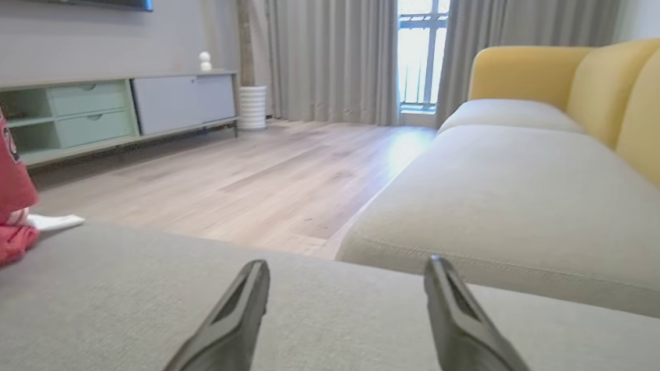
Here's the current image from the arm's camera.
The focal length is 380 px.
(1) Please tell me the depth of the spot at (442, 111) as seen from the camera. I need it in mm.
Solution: 3598 mm
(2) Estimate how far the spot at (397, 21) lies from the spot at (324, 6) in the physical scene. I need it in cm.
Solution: 70.1 cm
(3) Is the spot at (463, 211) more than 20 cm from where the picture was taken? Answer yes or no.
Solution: yes
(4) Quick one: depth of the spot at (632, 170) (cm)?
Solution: 86.5 cm
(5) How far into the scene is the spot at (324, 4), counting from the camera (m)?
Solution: 3.794 m
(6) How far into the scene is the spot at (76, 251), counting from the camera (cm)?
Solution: 43.9 cm
